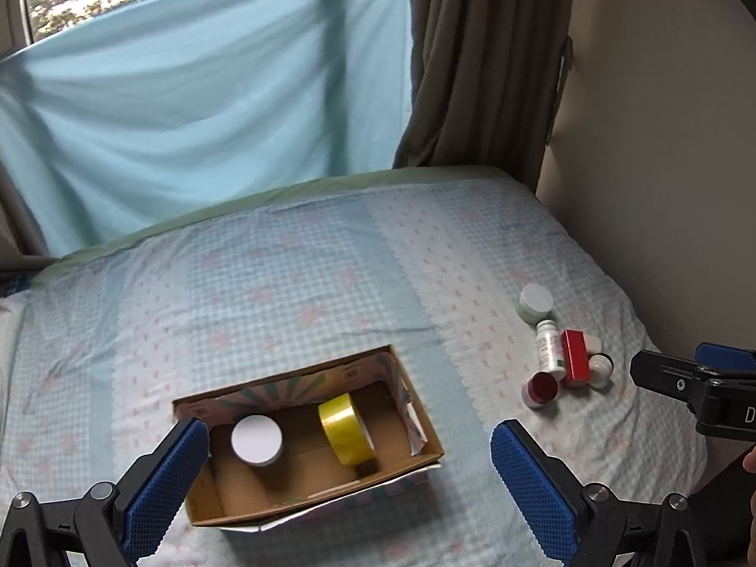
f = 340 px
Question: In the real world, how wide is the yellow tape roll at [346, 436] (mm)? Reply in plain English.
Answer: To grasp the yellow tape roll at [346, 436], the gripper must open about 47 mm.

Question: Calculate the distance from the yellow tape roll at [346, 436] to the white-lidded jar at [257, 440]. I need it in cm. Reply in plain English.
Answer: A straight line from the yellow tape roll at [346, 436] to the white-lidded jar at [257, 440] would be 12.5 cm long.

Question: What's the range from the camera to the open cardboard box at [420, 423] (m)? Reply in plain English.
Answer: The open cardboard box at [420, 423] sits 0.402 m from the camera.

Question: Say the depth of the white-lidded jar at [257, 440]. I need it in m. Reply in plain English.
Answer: The estimated depth of the white-lidded jar at [257, 440] from the camera is 0.419 m.

